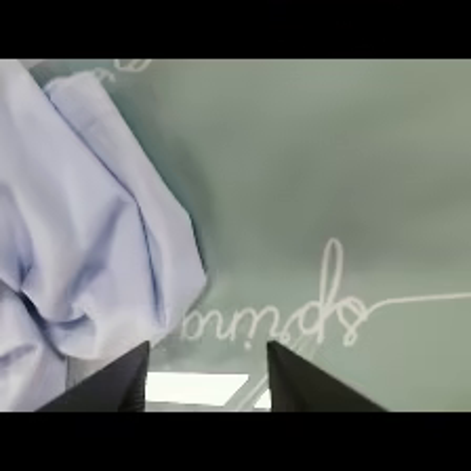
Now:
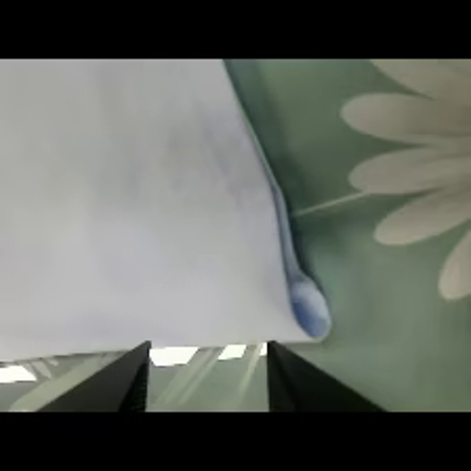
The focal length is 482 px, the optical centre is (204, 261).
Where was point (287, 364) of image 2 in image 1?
on the gripper
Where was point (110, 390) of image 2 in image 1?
on the gripper
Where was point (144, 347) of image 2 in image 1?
on the gripper
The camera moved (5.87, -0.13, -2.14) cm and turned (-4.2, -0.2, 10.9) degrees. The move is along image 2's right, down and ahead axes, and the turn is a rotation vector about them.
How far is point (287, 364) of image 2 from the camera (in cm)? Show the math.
Match in image 1: it moves with the camera, so can't triangulate
Depth: about 16.8 cm
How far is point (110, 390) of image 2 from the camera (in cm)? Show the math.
Match in image 1: it moves with the camera, so can't triangulate
Depth: about 14.3 cm
